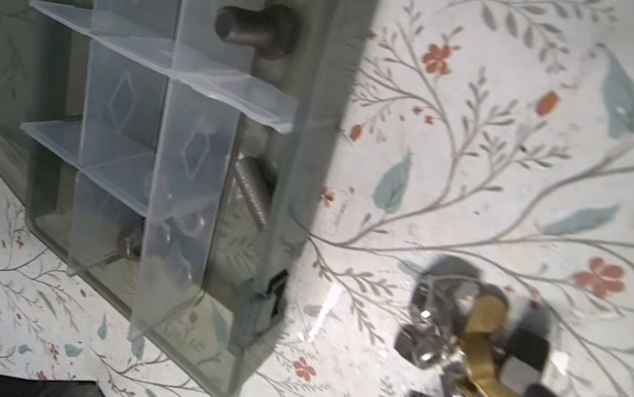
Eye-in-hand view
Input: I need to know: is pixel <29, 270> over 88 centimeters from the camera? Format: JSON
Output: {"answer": false}
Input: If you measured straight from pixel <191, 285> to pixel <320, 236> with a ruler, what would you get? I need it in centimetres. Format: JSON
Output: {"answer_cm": 9}
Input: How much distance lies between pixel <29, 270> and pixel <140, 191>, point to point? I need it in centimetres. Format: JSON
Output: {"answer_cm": 26}
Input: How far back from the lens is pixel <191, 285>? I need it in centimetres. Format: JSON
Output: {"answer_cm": 28}
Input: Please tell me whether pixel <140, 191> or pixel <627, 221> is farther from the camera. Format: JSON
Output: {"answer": "pixel <140, 191>"}
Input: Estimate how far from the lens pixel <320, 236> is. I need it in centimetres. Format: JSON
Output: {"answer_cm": 25}
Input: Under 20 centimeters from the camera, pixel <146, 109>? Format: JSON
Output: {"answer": false}
